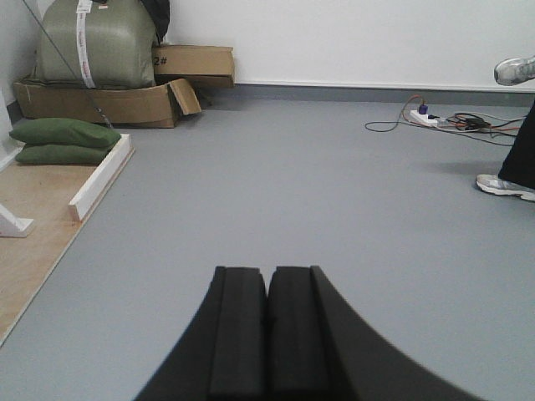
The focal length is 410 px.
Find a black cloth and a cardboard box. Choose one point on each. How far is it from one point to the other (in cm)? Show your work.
Black cloth: at (517, 170), depth ≈ 183.2 cm
Cardboard box: at (206, 66), depth ≈ 253.0 cm
Gap in the image plane ≈ 160.3 cm
Depth gap = 253.0 - 183.2 = 69.8 cm
Straight-line distance = sqrt(gap in the image plane^2 + depth gap^2) = sqrt(160.3^2 + 69.8^2) = 174.8 cm
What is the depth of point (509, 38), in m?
2.651
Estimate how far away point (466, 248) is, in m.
1.566
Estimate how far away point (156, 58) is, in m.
2.540
